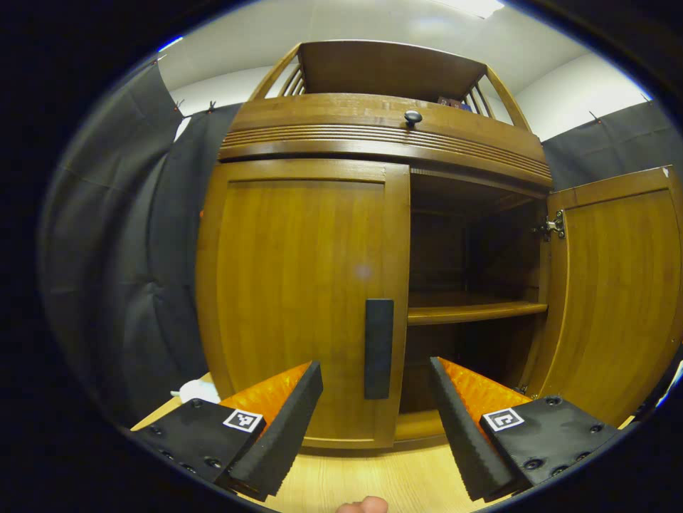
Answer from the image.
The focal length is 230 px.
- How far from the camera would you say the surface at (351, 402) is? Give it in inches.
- 10.1 inches from the camera.
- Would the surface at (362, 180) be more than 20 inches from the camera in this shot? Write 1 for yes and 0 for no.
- 0
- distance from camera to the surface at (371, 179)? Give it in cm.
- I'd estimate 26.4 centimeters.
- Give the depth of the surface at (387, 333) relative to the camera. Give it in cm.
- Its depth is about 22.9 centimeters.
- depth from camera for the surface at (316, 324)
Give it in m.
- The camera is 0.261 meters from the surface at (316, 324).
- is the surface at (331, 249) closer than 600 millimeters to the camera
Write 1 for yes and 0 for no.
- 1
